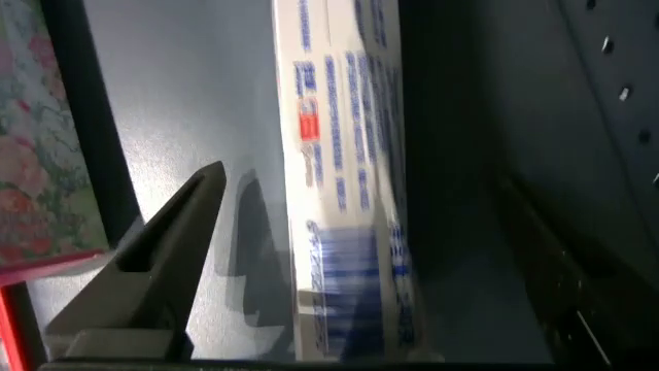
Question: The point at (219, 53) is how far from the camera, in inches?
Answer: Its depth is about 6.0 inches.

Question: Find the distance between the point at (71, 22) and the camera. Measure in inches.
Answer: Its depth is about 5.9 inches.

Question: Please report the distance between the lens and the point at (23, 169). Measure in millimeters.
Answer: The camera is 110 millimeters from the point at (23, 169).

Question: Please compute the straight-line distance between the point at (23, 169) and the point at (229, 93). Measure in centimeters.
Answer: They're about 7.9 centimeters apart.

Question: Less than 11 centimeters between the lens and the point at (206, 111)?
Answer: No

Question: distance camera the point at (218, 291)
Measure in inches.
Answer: Roughly 6.0 inches.

